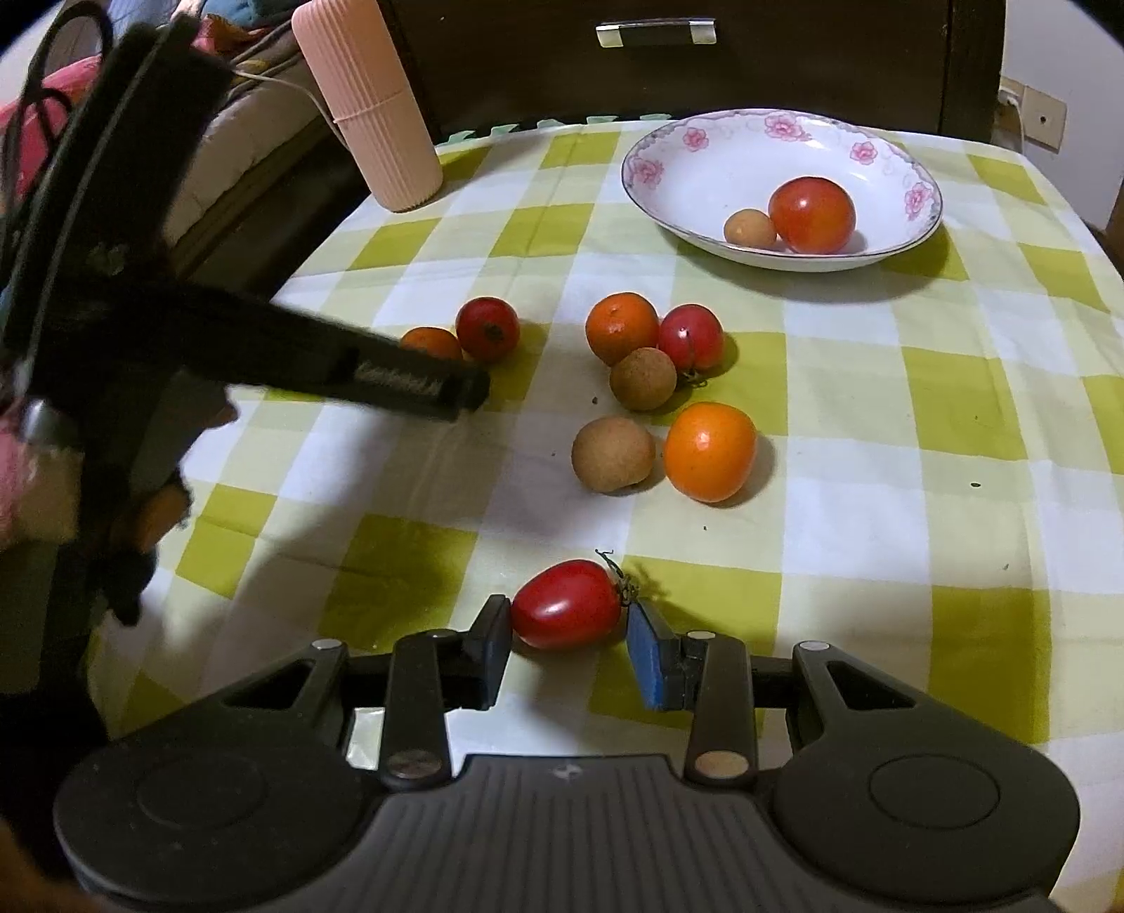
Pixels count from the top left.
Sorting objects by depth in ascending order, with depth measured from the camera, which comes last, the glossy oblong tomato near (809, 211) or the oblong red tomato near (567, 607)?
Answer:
the glossy oblong tomato
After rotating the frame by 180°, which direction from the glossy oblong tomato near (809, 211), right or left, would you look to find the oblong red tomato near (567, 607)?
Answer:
right
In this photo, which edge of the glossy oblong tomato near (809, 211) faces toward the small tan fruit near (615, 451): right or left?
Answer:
left
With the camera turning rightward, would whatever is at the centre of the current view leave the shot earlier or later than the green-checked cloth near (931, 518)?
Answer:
earlier
